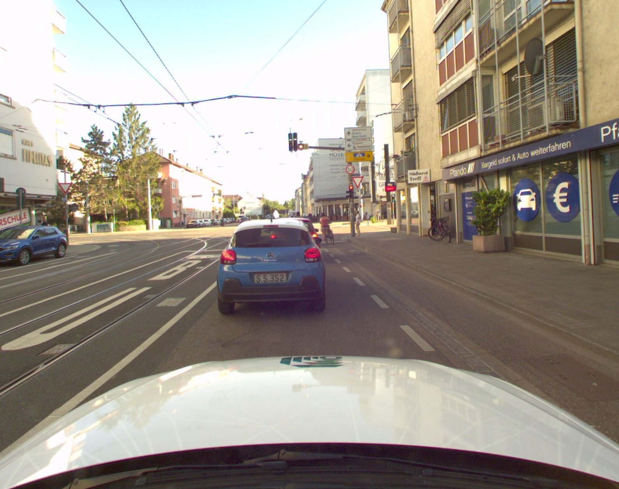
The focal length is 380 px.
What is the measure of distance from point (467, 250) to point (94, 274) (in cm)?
1137

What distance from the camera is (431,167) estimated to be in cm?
1712

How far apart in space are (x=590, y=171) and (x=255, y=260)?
24.5ft

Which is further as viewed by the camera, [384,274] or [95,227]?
[95,227]

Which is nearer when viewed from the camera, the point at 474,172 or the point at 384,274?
the point at 384,274

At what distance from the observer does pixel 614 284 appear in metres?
6.41

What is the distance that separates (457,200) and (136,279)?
11580 millimetres

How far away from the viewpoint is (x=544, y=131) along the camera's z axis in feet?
28.3

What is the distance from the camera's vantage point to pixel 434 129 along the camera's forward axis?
54.2 feet

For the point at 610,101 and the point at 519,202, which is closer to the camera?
the point at 610,101

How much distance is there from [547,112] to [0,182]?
941 inches

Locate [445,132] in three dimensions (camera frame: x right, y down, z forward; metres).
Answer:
(5.14, -4.18, 14.04)

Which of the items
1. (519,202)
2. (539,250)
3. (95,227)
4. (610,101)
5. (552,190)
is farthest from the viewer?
(95,227)

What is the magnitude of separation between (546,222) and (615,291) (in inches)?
173

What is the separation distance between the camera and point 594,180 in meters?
8.09

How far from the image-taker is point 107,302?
23.3 ft

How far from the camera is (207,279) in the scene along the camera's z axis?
31.1 ft

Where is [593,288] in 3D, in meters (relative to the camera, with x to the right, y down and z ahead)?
(4.60, 0.68, 6.23)

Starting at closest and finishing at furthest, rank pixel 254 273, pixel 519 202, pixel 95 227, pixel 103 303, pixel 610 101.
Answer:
pixel 254 273, pixel 103 303, pixel 610 101, pixel 519 202, pixel 95 227

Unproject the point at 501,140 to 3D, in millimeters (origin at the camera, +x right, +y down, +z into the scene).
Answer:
(5305, -2855, 10286)

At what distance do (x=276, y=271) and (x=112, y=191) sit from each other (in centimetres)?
6309

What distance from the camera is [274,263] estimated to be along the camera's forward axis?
5743mm

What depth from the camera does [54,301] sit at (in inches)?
292
